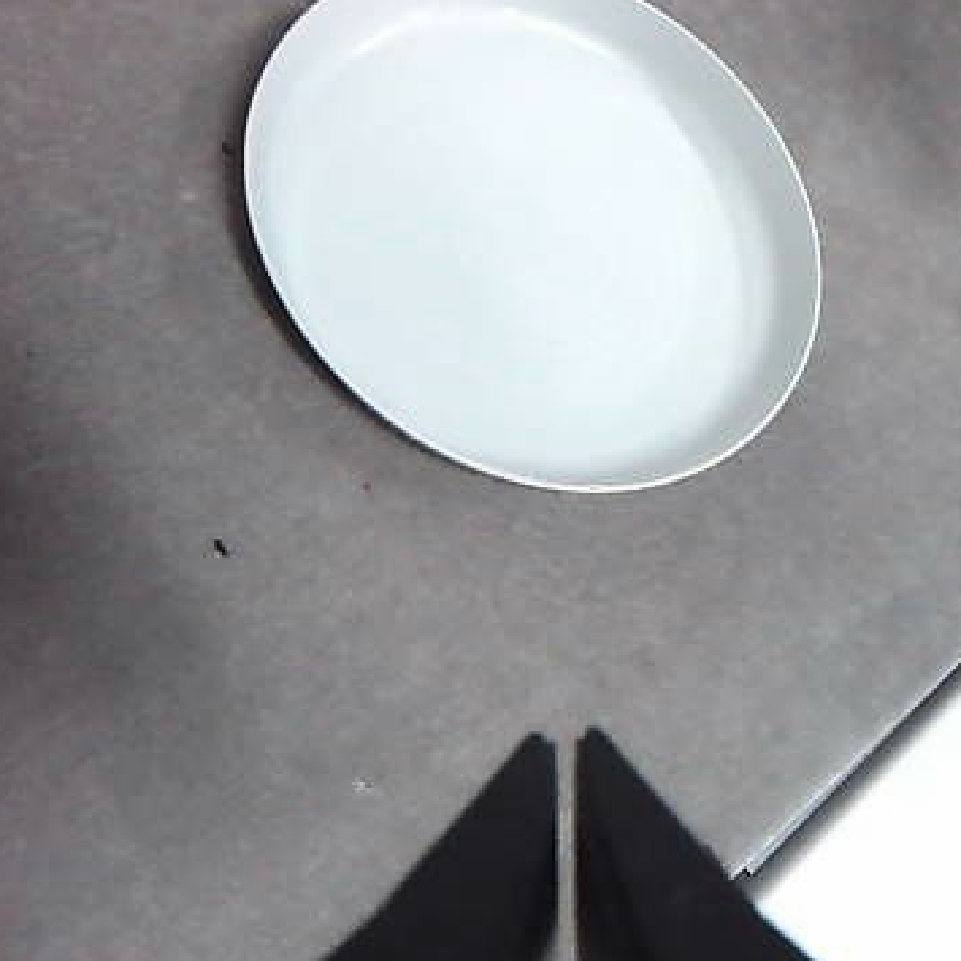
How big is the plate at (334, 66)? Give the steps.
Physical size: about 18.9 cm
Opposite edges: (277, 44), (785, 399)
Size in the image = sqrt((785 - 277)^2 + (399 - 44)^2) = 620 px
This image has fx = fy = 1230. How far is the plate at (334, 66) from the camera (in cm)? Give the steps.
Depth = focal length * physical size / size in the image = 1230 * 18.9 / 620 = 37.5 cm
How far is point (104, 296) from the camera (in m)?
0.336
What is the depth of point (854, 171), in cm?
45.6
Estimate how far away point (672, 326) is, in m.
0.398
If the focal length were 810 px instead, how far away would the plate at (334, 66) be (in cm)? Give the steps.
Depth = focal length * physical size / size in the image = 810 * 18.9 / 620 = 24.7 cm
